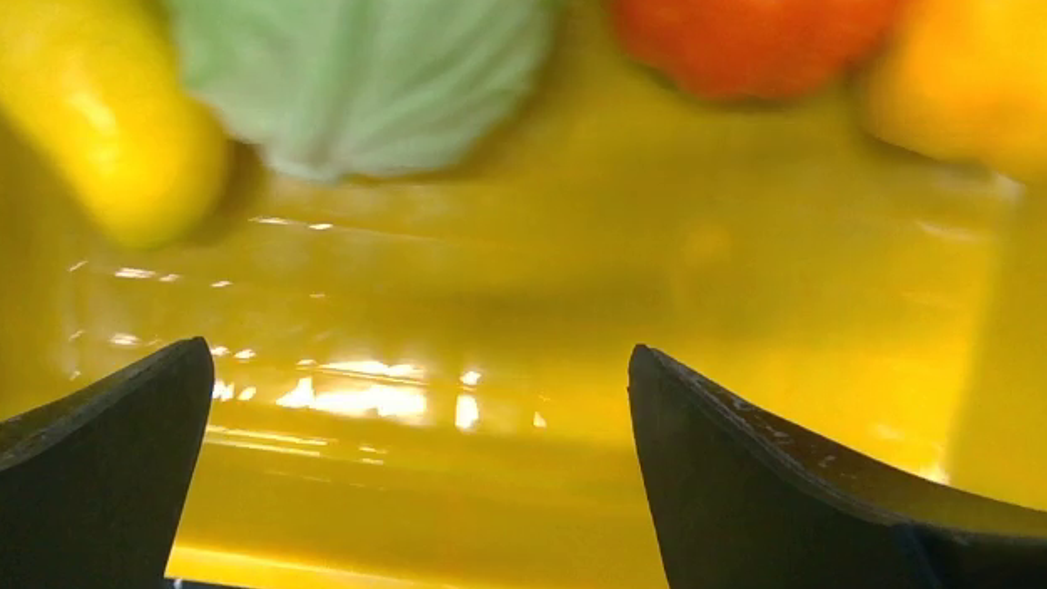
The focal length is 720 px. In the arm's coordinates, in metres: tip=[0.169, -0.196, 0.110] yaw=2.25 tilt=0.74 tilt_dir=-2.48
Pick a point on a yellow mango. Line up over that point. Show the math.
Yellow mango: pixel (67, 54)
Going straight down, the gripper lands at: (425, 284)
Offset right in the image ≈ -0.093 m
Offset up in the image ≈ 0.068 m
Image right, in the arm's axes = (cos(yaw), sin(yaw)) = (cos(2.25), sin(2.25)) = (-0.628, 0.778)
Image up, in the arm's axes = (-sin(yaw), cos(yaw)) = (-0.778, -0.628)
Move = offset right * image right + offset up * image up = -0.093 * (-0.628, 0.778) + 0.068 * (-0.778, -0.628) = (0.005, -0.115) m
Target = tip + move = (0.169, -0.196) + (0.005, -0.115) = (0.174, -0.311) m
Length of the move = sqrt(0.005^2 + (-0.115)^2) = 0.115 m
Lined up before moving (within 0.02 m)? 0.115 >= 0.02, so no
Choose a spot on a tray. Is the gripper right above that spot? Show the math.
Tray: pixel (494, 288)
Going straight down, the gripper lands at: (425, 284)
Offset right in the image ≈ 0.024 m
Offset up in the image ≈ -0.001 m
Image right, in the arm's axes = (cos(yaw), sin(yaw)) = (cos(2.25), sin(2.25)) = (-0.628, 0.778)
Image up, in the arm's axes = (-sin(yaw), cos(yaw)) = (-0.778, -0.628)
Move = offset right * image right + offset up * image up = 0.024 * (-0.628, 0.778) + (-0.001) * (-0.778, -0.628) = (-0.014, 0.019) m
Target = tip + move = (0.169, -0.196) + (-0.014, 0.019) = (0.155, -0.177) m
Length of the move = sqrt((-0.014)^2 + 0.019^2) = 0.024 m
Lined up (within 0.02 m)? 0.024 >= 0.02, so no
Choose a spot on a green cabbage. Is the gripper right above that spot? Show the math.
Green cabbage: pixel (360, 12)
Going straight down, the gripper lands at: (425, 284)
Offset right in the image ≈ -0.014 m
Offset up in the image ≈ 0.072 m
Image right, in the arm's axes = (cos(yaw), sin(yaw)) = (cos(2.25), sin(2.25)) = (-0.628, 0.778)
Image up, in the arm's axes = (-sin(yaw), cos(yaw)) = (-0.778, -0.628)
Move = offset right * image right + offset up * image up = -0.014 * (-0.628, 0.778) + 0.072 * (-0.778, -0.628) = (-0.047, -0.056) m
Target = tip + move = (0.169, -0.196) + (-0.047, -0.056) = (0.122, -0.252) m
Length of the move = sqrt((-0.047)^2 + (-0.056)^2) = 0.073 m
Lined up (within 0.02 m)? 0.073 >= 0.02, so no
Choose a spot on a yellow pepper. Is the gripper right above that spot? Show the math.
Yellow pepper: pixel (1029, 20)
Going straight down, the gripper lands at: (425, 284)
Offset right in the image ≈ 0.141 m
Offset up in the image ≈ 0.076 m
Image right, in the arm's axes = (cos(yaw), sin(yaw)) = (cos(2.25), sin(2.25)) = (-0.628, 0.778)
Image up, in the arm's axes = (-sin(yaw), cos(yaw)) = (-0.778, -0.628)
Move = offset right * image right + offset up * image up = 0.141 * (-0.628, 0.778) + 0.076 * (-0.778, -0.628) = (-0.148, 0.062) m
Target = tip + move = (0.169, -0.196) + (-0.148, 0.062) = (0.021, -0.134) m
Length of the move = sqrt((-0.148)^2 + 0.062^2) = 0.160 m
Lined up (within 0.02 m)? 0.160 >= 0.02, so no
